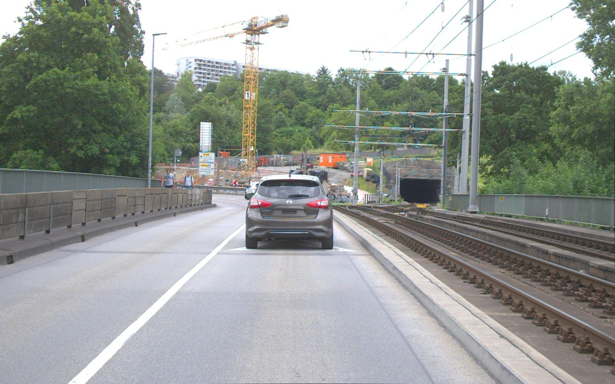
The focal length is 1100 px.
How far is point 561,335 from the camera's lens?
1071cm

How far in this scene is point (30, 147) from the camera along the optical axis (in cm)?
5778

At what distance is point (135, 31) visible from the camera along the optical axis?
7093cm

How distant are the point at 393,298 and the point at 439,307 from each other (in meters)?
1.26

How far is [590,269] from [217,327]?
374 inches

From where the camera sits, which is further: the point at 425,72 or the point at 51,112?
the point at 425,72

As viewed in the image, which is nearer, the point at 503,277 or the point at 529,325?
the point at 529,325

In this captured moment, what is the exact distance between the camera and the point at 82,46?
5956 cm

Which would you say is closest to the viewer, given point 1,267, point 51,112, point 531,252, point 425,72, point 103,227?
point 1,267

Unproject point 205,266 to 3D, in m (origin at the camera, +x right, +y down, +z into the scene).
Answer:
(-1.59, 1.24, 17.52)

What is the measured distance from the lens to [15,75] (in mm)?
54709

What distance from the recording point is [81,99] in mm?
54621

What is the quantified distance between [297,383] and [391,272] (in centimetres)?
924

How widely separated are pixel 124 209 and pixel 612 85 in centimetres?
5551

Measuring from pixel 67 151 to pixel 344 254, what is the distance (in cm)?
3905

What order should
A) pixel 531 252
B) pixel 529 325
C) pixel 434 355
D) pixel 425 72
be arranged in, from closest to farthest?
pixel 434 355 → pixel 529 325 → pixel 531 252 → pixel 425 72

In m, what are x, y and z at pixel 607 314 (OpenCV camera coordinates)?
(3.48, 1.44, 12.63)

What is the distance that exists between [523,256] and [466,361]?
11.9 m

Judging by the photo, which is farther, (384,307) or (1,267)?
(1,267)

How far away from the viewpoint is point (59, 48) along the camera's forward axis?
180 ft

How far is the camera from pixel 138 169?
2192 inches

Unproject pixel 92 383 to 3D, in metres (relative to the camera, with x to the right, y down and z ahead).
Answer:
(-1.53, 1.39, 7.86)

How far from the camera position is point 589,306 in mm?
13477
